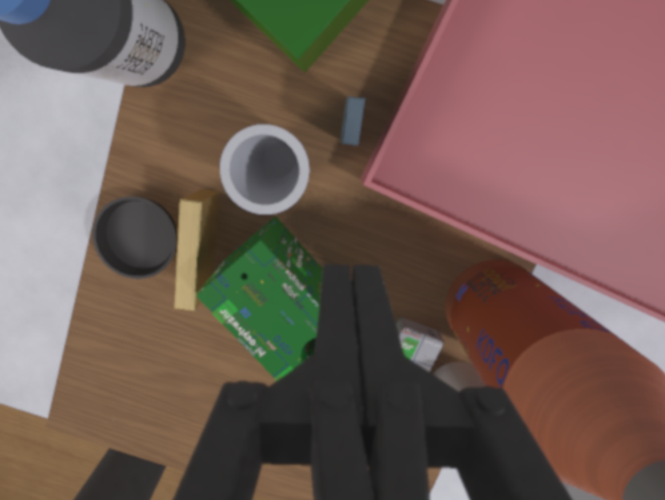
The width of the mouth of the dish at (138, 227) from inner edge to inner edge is 53 mm.
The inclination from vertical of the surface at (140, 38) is 0 degrees.
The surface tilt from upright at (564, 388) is 30 degrees.
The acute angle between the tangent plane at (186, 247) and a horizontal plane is 1 degree.
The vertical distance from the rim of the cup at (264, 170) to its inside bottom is 67 mm.
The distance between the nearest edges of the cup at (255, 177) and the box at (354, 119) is 20 mm.
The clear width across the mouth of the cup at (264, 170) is 36 mm.
